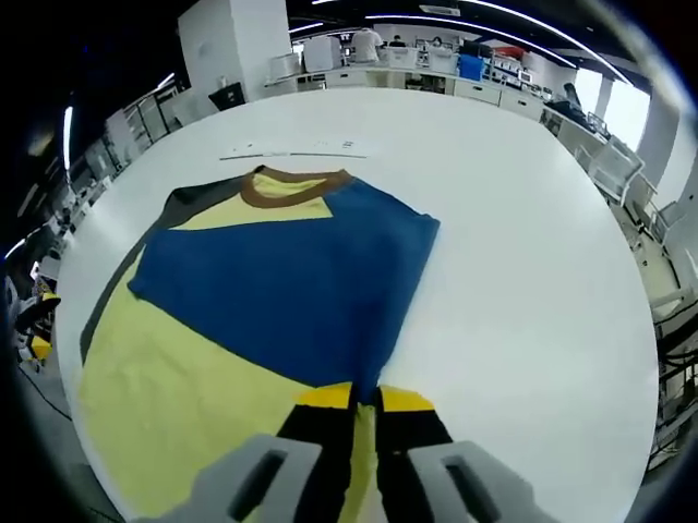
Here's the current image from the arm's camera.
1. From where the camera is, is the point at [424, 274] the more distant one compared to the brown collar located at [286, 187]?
No.
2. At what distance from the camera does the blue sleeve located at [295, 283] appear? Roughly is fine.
0.15 m.
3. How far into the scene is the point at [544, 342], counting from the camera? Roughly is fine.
0.12 m.
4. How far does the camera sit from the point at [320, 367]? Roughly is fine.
0.12 m.
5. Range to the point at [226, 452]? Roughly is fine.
0.09 m.
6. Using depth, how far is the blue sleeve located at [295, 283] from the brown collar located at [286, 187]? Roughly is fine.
0.14 m.
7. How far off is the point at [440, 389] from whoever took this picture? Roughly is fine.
0.12 m.
